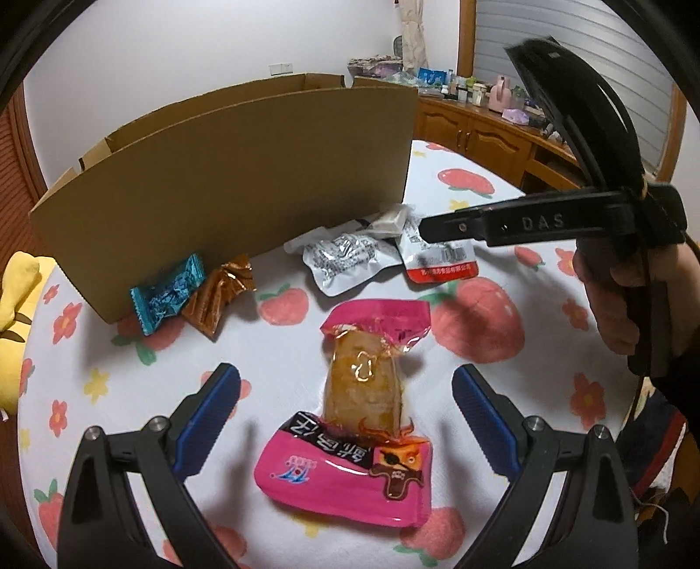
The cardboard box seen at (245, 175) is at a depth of 155 mm.
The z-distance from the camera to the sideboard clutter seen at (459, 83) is 1253 mm.
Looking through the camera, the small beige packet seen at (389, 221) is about 201 mm away.
